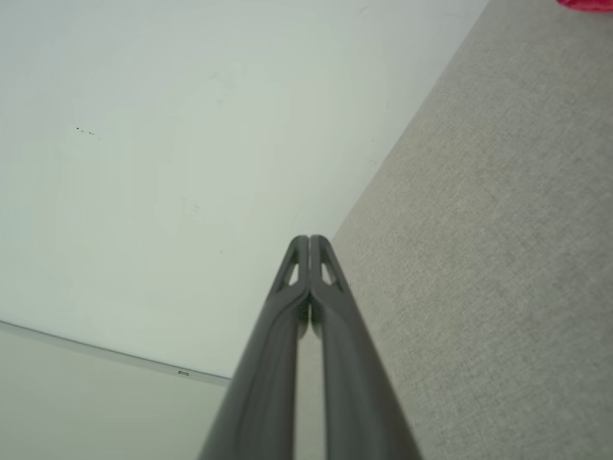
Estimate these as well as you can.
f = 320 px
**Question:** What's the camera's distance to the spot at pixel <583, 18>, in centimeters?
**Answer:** The z-distance from the camera to the spot at pixel <583, 18> is 18.5 centimeters.

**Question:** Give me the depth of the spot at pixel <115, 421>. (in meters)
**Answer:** Seen from the camera, the spot at pixel <115, 421> lies at a depth of 1.009 meters.

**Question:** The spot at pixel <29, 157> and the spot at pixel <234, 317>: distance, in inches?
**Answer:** The distance separating the spot at pixel <29, 157> and the spot at pixel <234, 317> is roughly 25.8 inches.

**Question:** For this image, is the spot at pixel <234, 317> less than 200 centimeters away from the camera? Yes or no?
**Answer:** Yes

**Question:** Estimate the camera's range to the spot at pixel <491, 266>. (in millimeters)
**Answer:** In this image, the depth of the spot at pixel <491, 266> is roughly 191 millimeters.

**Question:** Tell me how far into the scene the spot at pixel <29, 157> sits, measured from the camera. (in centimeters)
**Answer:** The distance between the lens and the spot at pixel <29, 157> is 67.6 centimeters.

